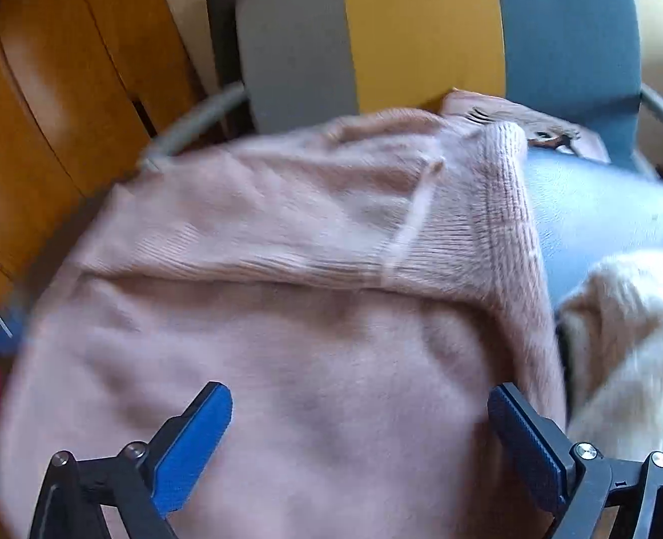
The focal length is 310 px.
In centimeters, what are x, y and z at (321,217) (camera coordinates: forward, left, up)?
(20.6, 0.7, 3.4)

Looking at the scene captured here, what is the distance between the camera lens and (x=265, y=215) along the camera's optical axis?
222 mm

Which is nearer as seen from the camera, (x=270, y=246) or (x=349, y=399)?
(x=349, y=399)

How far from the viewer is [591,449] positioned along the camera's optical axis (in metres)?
0.053

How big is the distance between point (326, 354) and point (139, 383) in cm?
12.4

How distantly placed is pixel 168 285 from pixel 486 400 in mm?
226

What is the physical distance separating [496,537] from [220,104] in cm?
102.0

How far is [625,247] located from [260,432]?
0.827 ft

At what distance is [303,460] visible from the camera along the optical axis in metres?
0.123

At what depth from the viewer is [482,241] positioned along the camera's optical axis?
5.80 inches

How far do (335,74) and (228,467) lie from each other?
85.6 centimetres

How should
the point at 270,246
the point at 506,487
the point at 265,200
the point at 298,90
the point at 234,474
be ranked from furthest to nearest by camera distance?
the point at 298,90 → the point at 265,200 → the point at 270,246 → the point at 234,474 → the point at 506,487

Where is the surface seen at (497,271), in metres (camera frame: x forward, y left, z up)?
(0.134, -0.079, 0.000)

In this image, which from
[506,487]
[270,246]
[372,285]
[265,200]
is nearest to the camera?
[506,487]

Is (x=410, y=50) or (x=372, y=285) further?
(x=410, y=50)

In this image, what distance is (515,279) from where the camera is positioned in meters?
0.125

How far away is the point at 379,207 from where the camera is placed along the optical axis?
19.6 centimetres

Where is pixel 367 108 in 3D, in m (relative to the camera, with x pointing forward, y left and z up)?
(0.746, -0.088, 0.429)

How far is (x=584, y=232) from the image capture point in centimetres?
15.8

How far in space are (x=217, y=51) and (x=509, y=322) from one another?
1.168 metres

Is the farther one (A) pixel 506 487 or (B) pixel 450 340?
(B) pixel 450 340

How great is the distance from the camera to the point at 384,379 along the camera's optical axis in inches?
5.38

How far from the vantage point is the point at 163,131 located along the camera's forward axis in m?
1.112
